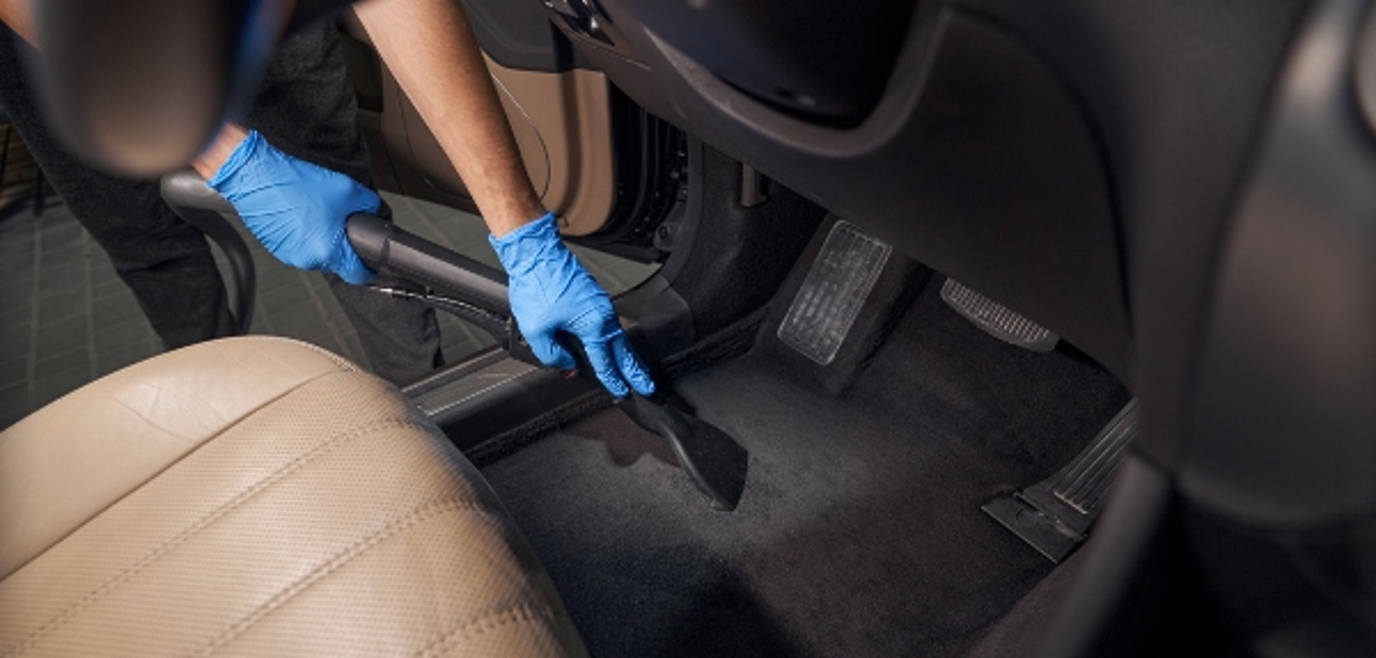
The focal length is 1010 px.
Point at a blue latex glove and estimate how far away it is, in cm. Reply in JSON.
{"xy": [567, 308], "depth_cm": 84.9}
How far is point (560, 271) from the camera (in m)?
0.85
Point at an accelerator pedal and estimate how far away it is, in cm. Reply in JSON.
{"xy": [1067, 494], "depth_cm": 86.4}
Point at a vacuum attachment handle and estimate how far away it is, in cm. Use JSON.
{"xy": [427, 264], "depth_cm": 89.1}
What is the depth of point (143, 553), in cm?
55.4
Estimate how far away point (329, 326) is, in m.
1.40
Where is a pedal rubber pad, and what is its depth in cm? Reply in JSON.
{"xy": [833, 292], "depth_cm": 106.1}
